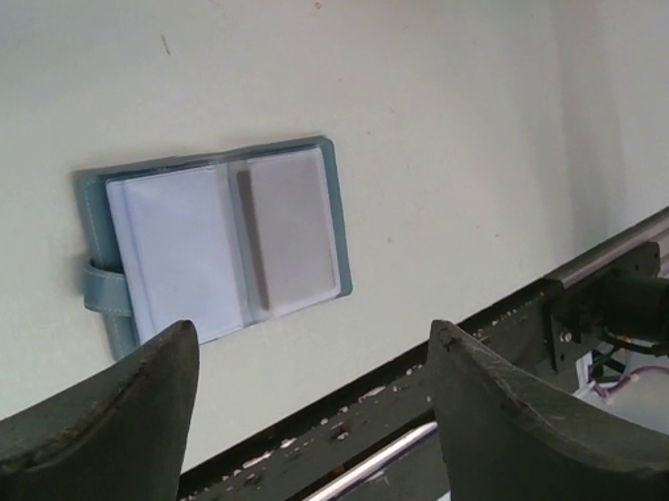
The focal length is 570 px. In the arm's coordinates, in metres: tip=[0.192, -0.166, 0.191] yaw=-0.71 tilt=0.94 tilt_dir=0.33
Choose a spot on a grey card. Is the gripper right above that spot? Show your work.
Grey card: pixel (290, 225)
Spot straight below the gripper: (127, 270)
Gap right in the image ≈ 0.100 m
Gap up in the image ≈ 0.020 m
Image right, in the arm's axes = (cos(yaw), sin(yaw)) = (cos(-0.71), sin(-0.71)) = (0.758, -0.652)
Image up, in the arm's axes = (-sin(yaw), cos(yaw)) = (0.652, 0.758)
Move = gap right × image right + gap up × image up = 0.100 × (0.758, -0.652) + 0.020 × (0.652, 0.758) = (0.089, -0.050) m
Goal = tip + move = (0.192, -0.166) + (0.089, -0.050) = (0.281, -0.216) m
Length of the move = √(0.089² + (-0.050)²) = 0.102 m
Lined up (within 0.02 m)? 0.102 ≥ 0.02, so no
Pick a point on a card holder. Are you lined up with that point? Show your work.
Card holder: pixel (218, 242)
Spot straight below the gripper: (127, 270)
Gap right in the image ≈ 0.052 m
Gap up in the image ≈ 0.012 m
Image right, in the arm's axes = (cos(yaw), sin(yaw)) = (cos(-0.71), sin(-0.71)) = (0.758, -0.652)
Image up, in the arm's axes = (-sin(yaw), cos(yaw)) = (0.652, 0.758)
Move = gap right × image right + gap up × image up = 0.052 × (0.758, -0.652) + 0.012 × (0.652, 0.758) = (0.047, -0.025) m
Goal = tip + move = (0.192, -0.166) + (0.047, -0.025) = (0.239, -0.191) m
Length of the move = √(0.047² + (-0.025)²) = 0.053 m
Lined up (within 0.02 m)? 0.053 ≥ 0.02, so no
